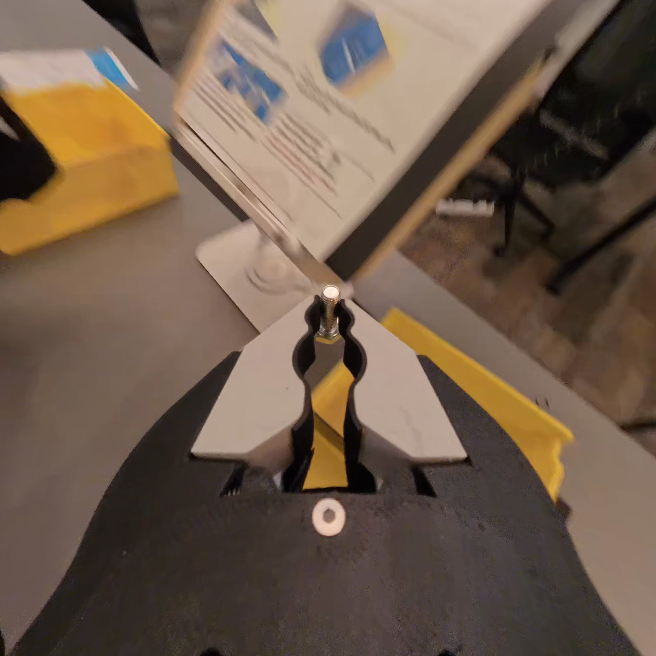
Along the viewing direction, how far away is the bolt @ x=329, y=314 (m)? 0.135
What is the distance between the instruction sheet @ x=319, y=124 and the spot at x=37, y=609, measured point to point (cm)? 49.3
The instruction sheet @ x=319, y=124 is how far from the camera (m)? 0.243
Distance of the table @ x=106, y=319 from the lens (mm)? 375
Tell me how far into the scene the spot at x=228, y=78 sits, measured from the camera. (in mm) 291
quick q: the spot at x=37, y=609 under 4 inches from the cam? no
